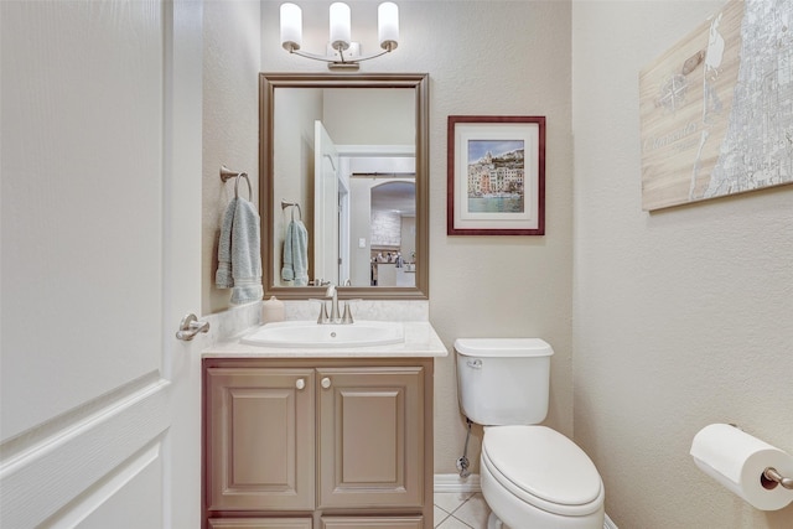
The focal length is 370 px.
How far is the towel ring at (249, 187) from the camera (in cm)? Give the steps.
Endpoints: (247, 174), (247, 199)
Actual size ≈ 10.2 cm
Apparent size = 199 − 174 = 25 px
Depth = focal length × actual size ÷ apparent size = 370 × 10.2 ÷ 25 = 151.0 cm
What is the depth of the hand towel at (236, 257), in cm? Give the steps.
Endpoints: (236, 197), (239, 304)
Actual size ≈ 39.3 cm
Apparent size = √((239 − 236)² + (304 − 197)²) = 107 px
Depth = focal length × actual size ÷ apparent size = 370 × 39.3 ÷ 107 = 135.9 cm
